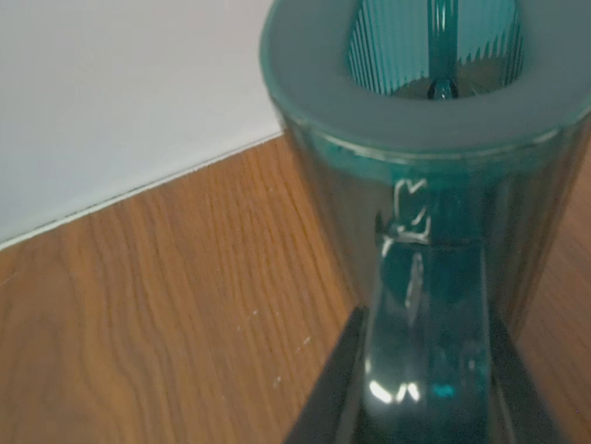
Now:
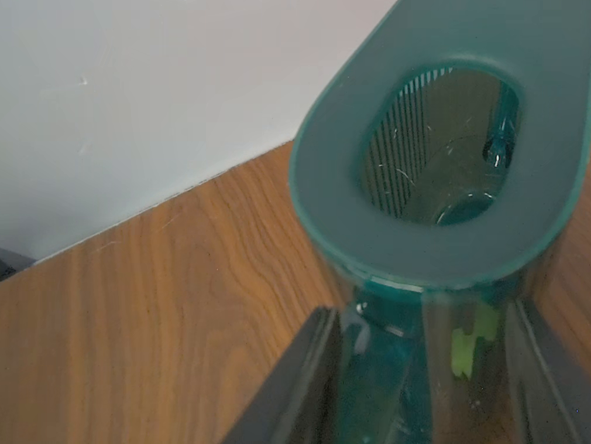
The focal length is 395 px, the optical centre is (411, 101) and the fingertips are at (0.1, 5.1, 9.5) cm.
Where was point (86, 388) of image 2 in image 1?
out of view
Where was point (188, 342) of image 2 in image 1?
out of view
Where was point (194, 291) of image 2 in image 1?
[15, 399]
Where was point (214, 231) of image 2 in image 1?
[72, 297]
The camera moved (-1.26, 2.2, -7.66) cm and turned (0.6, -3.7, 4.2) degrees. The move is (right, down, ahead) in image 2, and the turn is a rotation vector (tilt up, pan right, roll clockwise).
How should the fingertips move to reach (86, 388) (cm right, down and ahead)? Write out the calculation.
Match in image 1: out of view, so can't triangulate
Depth ~ 23.1 cm
Right of the camera ~ -19.2 cm
Down from the camera ~ 15.7 cm
Offset = (right, down, depth) - fingertips = (-19.2, 15.7, 23.1) - (0.1, 5.1, 9.5) = (-19.3, 10.6, 13.6) cm
Would the fingertips close on that exact spot? no
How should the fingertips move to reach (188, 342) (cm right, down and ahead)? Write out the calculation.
Match in image 1: out of view, so can't triangulate
Depth ~ 24.4 cm
Right of the camera ~ -14.0 cm
Down from the camera ~ 13.9 cm
Offset = (right, down, depth) - fingertips = (-14.0, 13.9, 24.4) - (0.1, 5.1, 9.5) = (-14.1, 8.8, 14.9) cm
Would the fingertips close on that exact spot? no
